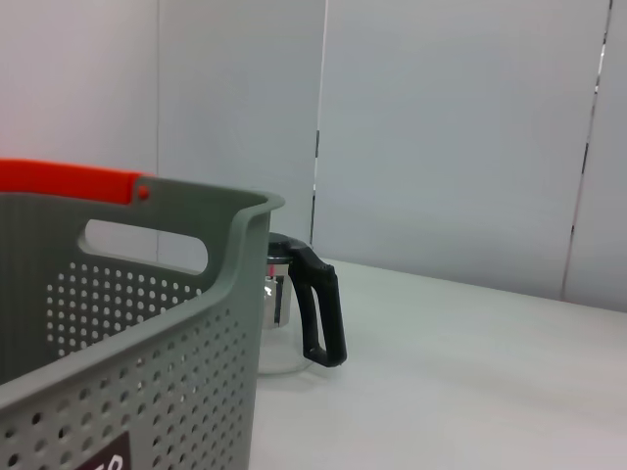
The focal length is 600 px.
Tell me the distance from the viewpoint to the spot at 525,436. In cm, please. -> The estimated depth of the spot at 525,436 from the camera is 48.6 cm.
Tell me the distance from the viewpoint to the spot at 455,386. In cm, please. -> The estimated depth of the spot at 455,386 from the camera is 56.2 cm.
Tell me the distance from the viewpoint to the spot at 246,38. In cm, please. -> The estimated depth of the spot at 246,38 from the camera is 72.7 cm.
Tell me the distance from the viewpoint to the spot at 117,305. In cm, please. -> The estimated depth of the spot at 117,305 from the camera is 44.0 cm.
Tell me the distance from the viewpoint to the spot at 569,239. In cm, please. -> The estimated depth of the spot at 569,239 from the camera is 83.8 cm.
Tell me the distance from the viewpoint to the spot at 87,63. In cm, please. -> The estimated depth of the spot at 87,63 from the camera is 52.1 cm.
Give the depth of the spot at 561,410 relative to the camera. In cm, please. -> The camera sees the spot at 561,410 at a depth of 53.2 cm.
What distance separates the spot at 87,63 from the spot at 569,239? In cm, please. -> Measured point to point, the spot at 87,63 and the spot at 569,239 are 65.8 cm apart.
